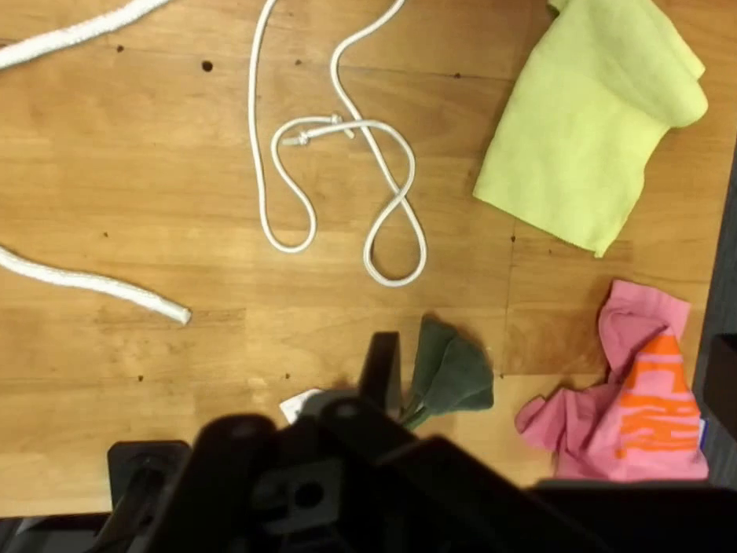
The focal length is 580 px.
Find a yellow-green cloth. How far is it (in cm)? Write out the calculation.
Position in the image: (585, 130)
Edges: (519, 74), (658, 142)
Span in the image = √((658 - 519)² + (142 - 74)²) = 155 px
Physical span ≈ 15.7 cm
Distance from the camera = focal length · physical span / span in the image = 580 · 15.7 / 155 = 58.7 cm
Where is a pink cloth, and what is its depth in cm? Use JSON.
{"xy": [653, 412], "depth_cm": 58.4}
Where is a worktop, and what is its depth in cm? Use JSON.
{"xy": [92, 177], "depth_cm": 51.1}
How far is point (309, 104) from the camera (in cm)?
52.5
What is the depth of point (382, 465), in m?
0.093
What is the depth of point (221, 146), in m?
0.522
